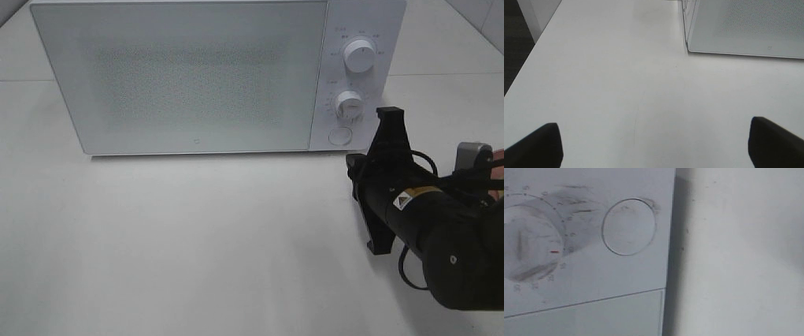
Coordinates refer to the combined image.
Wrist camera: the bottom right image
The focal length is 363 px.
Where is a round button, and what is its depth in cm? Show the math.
Pixel: (628, 226)
Edges: (628, 198), (628, 255)
Size in the image = 255 - 198 = 57 px
Physical size ~ 3.5 cm
Depth = focal length * physical size / size in the image = 363 * 3.5 / 57 = 22.3 cm
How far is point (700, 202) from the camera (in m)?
0.224
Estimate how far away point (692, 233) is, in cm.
23.7
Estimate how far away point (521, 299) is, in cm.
20.7
